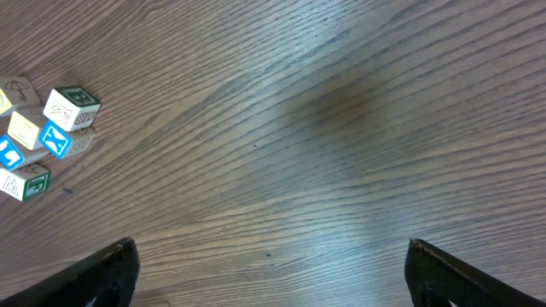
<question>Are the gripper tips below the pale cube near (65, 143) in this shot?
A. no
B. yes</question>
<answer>B</answer>
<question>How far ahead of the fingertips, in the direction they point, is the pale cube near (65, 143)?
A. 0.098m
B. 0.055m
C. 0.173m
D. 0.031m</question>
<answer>C</answer>
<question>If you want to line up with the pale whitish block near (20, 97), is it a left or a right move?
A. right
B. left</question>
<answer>B</answer>
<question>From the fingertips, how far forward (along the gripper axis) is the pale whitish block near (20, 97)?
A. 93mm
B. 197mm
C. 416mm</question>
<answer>B</answer>
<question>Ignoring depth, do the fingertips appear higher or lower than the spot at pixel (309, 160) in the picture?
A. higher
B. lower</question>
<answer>B</answer>
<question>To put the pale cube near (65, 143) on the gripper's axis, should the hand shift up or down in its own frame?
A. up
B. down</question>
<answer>B</answer>
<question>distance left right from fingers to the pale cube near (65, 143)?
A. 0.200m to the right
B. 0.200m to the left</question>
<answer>B</answer>
